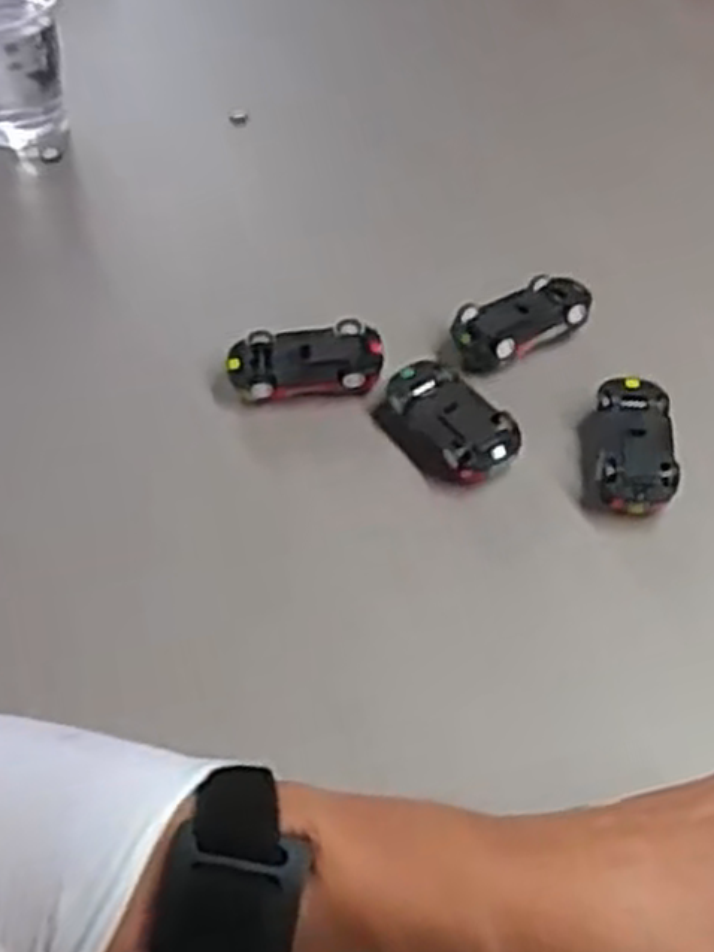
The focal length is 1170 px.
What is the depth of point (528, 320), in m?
0.507
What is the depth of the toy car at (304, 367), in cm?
50.3
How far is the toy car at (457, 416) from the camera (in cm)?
47.9
